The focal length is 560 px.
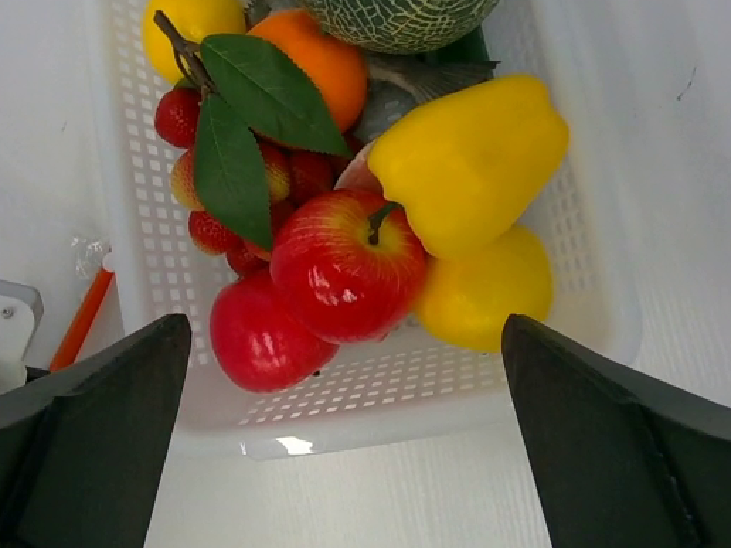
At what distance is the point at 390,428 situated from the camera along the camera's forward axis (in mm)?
276

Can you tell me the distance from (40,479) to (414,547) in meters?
0.34

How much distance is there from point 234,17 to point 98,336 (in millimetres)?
264

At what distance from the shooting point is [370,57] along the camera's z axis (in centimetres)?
33.1

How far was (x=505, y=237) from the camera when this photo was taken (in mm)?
297

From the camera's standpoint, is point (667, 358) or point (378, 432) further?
point (667, 358)

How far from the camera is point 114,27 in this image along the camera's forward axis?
33.2cm

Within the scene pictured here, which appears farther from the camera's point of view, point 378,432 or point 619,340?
point 378,432

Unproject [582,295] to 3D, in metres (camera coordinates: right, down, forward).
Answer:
(0.107, 0.010, 0.276)

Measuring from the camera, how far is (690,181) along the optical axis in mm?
346

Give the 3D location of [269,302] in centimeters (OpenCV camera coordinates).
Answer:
(-5.5, 1.6, 31.8)

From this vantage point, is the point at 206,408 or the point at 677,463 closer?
the point at 677,463

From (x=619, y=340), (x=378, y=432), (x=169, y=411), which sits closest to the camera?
(x=169, y=411)

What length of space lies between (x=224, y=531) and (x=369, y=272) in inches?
9.91

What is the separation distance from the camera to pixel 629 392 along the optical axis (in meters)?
0.09

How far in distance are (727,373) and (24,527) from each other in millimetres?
373

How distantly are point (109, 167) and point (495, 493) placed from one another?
0.31 meters

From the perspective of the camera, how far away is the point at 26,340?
0.942 ft

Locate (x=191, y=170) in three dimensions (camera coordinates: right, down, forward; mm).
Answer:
(-97, -58, 307)

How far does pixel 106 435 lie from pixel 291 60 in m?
0.22

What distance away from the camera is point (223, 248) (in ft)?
1.14

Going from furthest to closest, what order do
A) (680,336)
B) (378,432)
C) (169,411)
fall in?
(680,336) → (378,432) → (169,411)

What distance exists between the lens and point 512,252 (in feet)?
0.96
